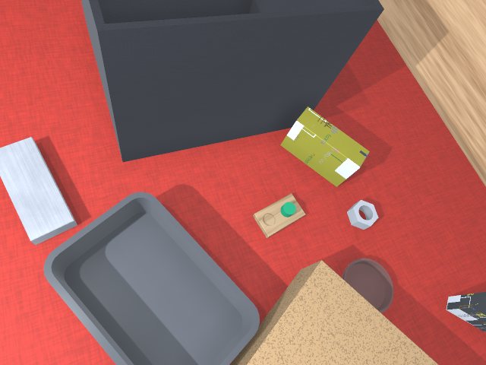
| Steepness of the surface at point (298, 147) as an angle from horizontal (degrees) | 90 |
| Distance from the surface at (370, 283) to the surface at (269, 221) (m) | 0.18 |
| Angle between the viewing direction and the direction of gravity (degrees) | 27 |
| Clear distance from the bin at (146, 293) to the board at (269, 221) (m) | 0.10 |
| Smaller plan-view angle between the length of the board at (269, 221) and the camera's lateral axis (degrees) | 33 |
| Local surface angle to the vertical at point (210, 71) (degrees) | 0 |
